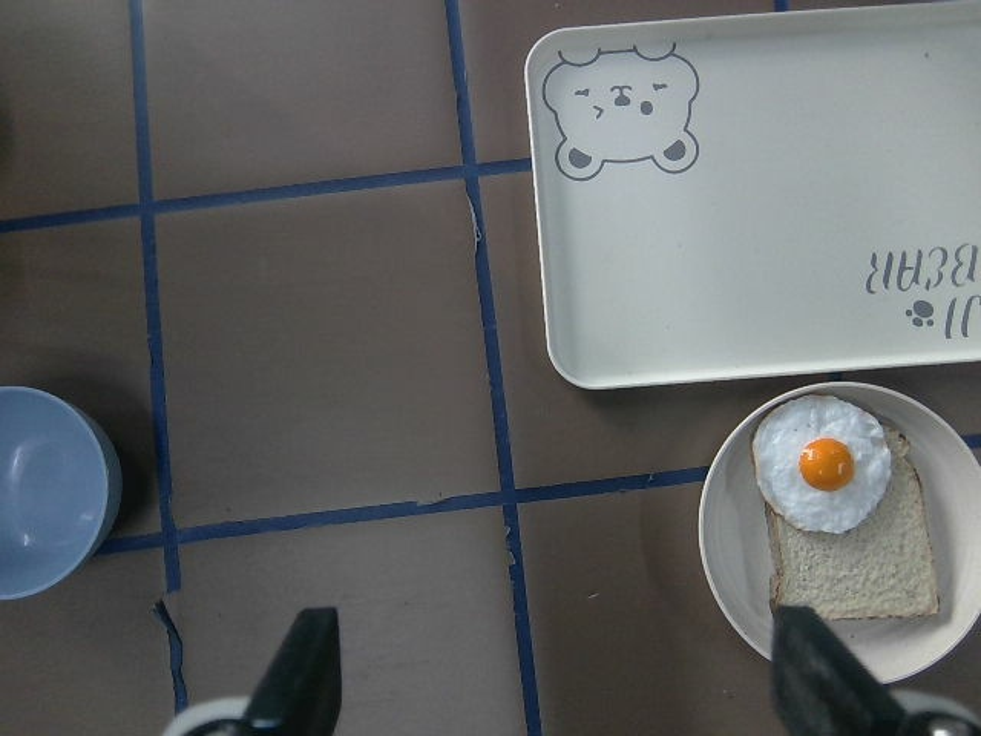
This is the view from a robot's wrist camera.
For the shortest reach from an image edge to the plate at x=897, y=647, should the arm enter from the left or right edge? right
Would turning the camera left swing it toward or away from the plate at x=897, y=647? away from
